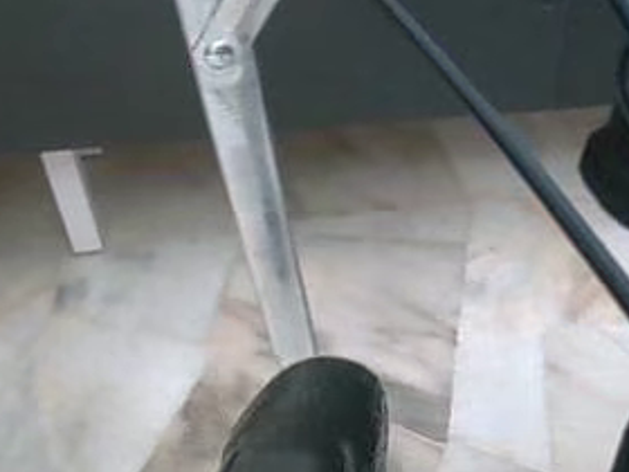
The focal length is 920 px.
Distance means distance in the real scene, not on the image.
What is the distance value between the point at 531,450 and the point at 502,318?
218mm

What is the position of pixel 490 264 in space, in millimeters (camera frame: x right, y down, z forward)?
(246, 40, 1251)

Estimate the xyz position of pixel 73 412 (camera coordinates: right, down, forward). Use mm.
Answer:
(-271, 205, 1088)

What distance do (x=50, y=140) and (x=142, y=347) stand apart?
0.264m

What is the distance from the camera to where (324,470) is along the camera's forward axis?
0.072 metres

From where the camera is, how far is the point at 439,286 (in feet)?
3.990

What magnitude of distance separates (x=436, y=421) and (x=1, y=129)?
1.895 feet

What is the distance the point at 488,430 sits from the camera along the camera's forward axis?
1.021 metres

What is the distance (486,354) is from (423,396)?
4.23 inches

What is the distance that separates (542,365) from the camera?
1097 mm

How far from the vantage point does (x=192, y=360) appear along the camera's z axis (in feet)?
3.735

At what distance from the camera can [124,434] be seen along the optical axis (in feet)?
3.464

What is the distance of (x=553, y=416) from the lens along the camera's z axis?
1.032m

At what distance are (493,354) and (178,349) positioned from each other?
15.25 inches

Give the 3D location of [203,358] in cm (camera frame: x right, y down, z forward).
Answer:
(-13.2, 15.2, 114.0)

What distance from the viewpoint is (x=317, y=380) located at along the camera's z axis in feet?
0.289

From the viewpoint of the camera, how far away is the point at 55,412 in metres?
1.090

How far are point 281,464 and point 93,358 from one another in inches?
43.95
